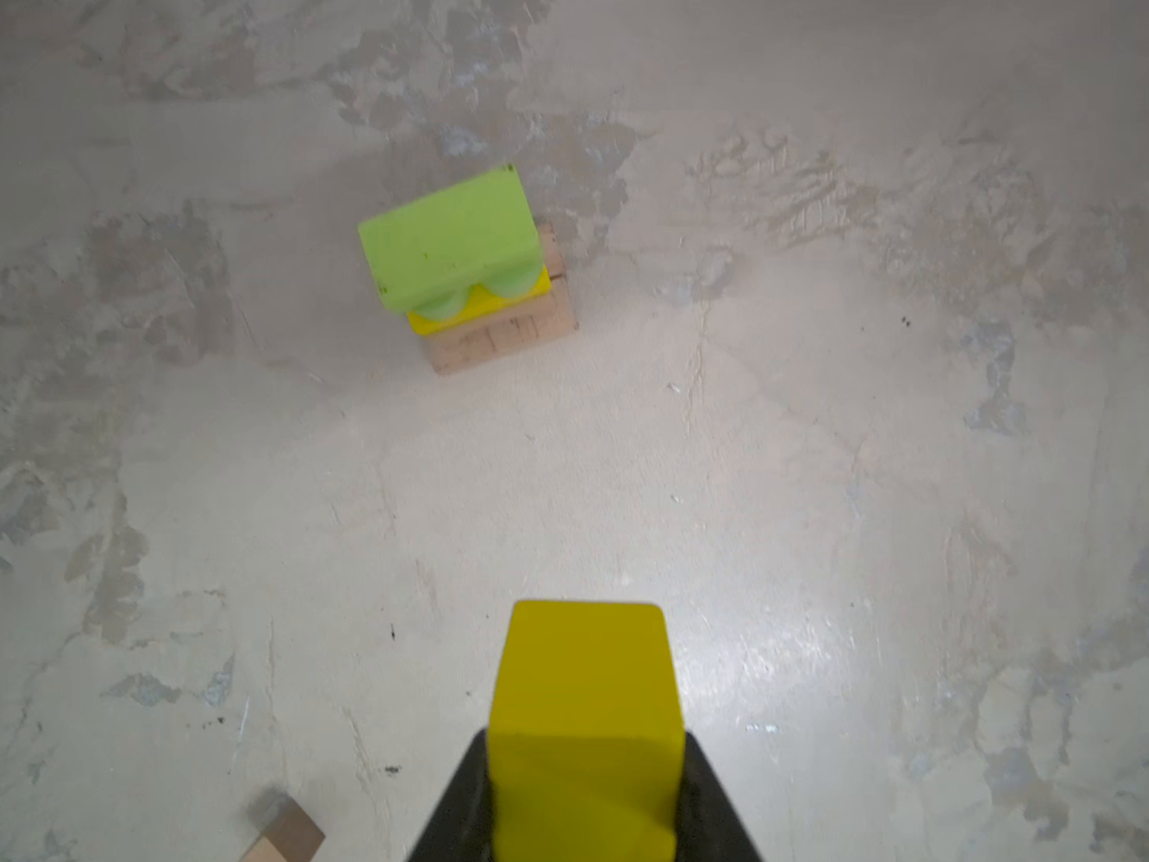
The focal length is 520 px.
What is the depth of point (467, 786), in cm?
7.5
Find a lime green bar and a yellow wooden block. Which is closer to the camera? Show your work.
Lime green bar: at (451, 241), depth: about 18.5 cm
Yellow wooden block: at (586, 711), depth: about 7.9 cm
Depths: 7.9 < 18.5
Closer to the camera: yellow wooden block
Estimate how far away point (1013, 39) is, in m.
0.269
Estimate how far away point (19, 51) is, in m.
0.285
